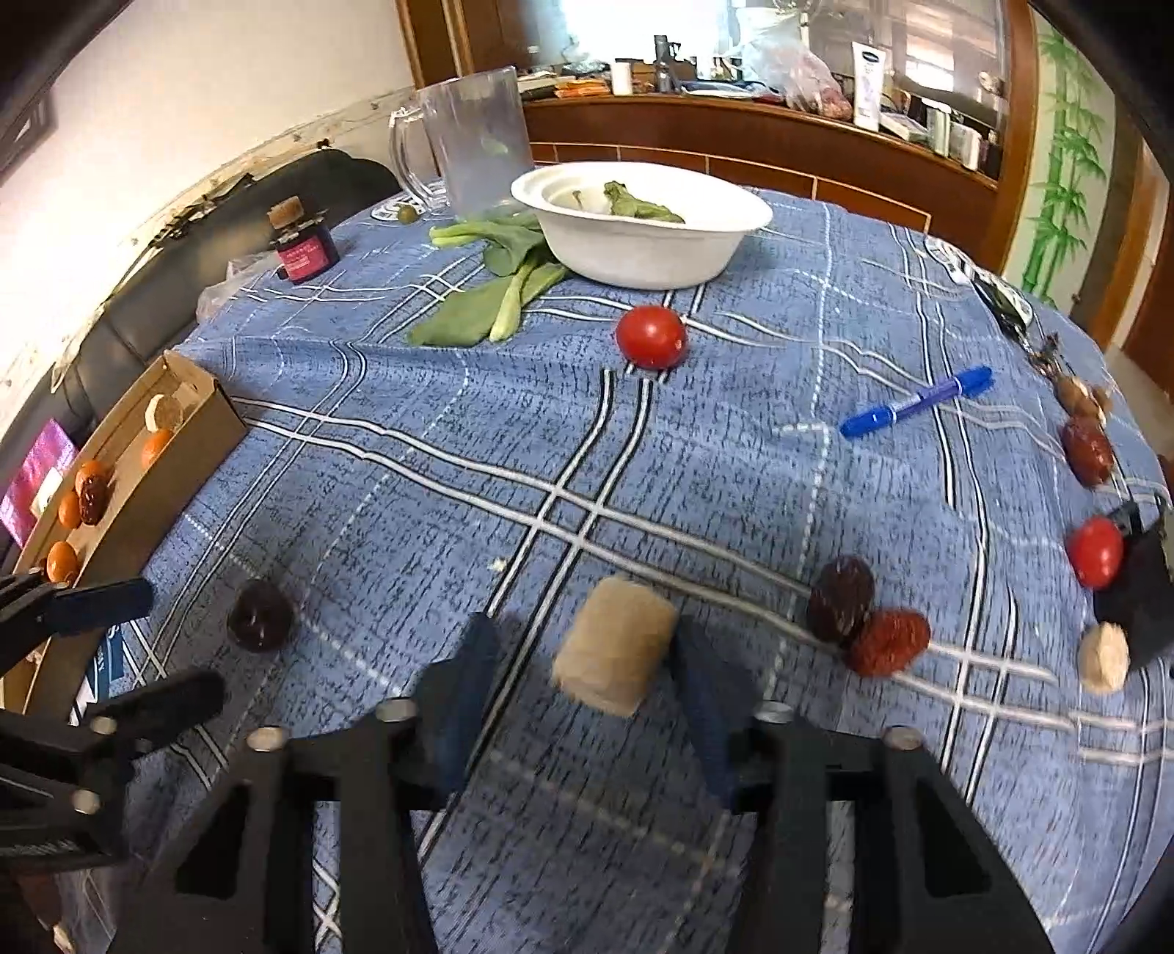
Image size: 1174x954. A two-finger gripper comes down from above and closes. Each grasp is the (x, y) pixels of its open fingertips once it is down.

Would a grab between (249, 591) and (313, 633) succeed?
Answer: Yes

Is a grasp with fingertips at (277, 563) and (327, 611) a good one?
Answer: No

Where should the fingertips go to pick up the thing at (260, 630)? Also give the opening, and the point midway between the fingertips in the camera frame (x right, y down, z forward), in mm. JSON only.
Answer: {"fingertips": [[254, 568], [283, 691]], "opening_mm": 59, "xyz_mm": [-118, 45, 135]}

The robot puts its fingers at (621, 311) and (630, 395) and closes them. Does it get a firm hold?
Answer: No

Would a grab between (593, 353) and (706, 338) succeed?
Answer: Yes

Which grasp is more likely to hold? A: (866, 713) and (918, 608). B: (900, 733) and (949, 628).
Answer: A

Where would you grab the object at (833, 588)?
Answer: [[820, 693], [892, 575]]

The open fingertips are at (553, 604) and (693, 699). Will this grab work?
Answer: Yes

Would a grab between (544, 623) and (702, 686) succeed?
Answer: Yes

